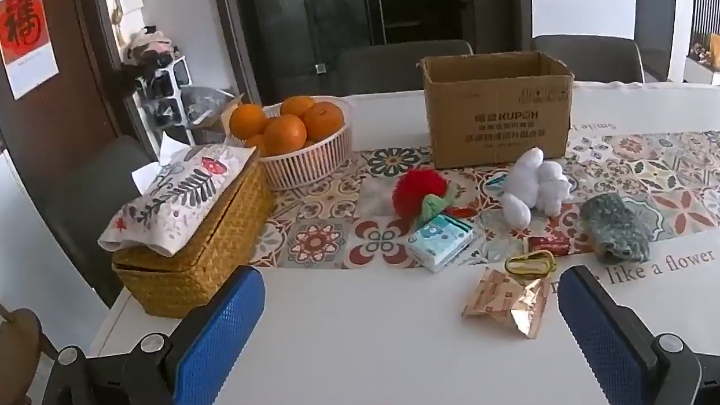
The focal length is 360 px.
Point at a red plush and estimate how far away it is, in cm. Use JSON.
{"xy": [419, 182], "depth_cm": 47.2}
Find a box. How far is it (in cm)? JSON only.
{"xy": [493, 106], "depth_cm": 52.6}
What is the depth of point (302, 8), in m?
1.657
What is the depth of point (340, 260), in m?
0.444
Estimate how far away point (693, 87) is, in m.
0.811
